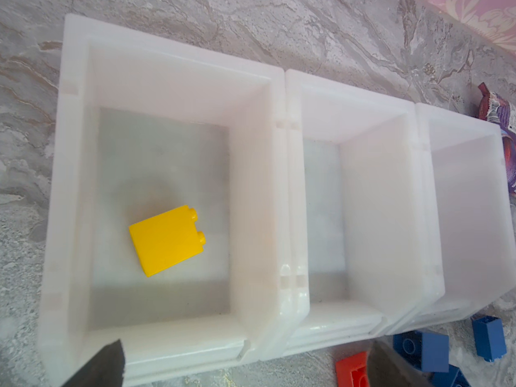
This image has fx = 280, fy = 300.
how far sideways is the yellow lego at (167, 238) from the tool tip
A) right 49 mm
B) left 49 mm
B) left 49 mm

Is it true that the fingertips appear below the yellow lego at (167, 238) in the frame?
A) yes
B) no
A) yes

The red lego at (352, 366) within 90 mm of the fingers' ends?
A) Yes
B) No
B) No

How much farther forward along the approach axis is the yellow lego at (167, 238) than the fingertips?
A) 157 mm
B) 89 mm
B) 89 mm

